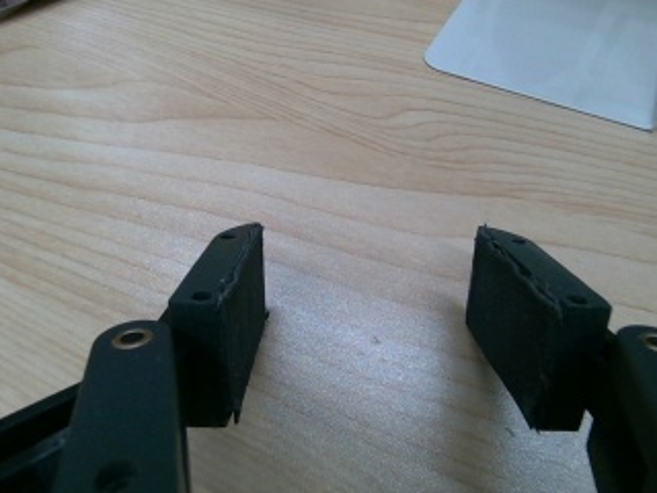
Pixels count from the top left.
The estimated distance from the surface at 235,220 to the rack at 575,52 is 153mm.
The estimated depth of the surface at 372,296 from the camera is 111mm.
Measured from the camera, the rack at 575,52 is 176mm away.
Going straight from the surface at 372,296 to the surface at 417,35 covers 125mm.
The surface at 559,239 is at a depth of 122mm.
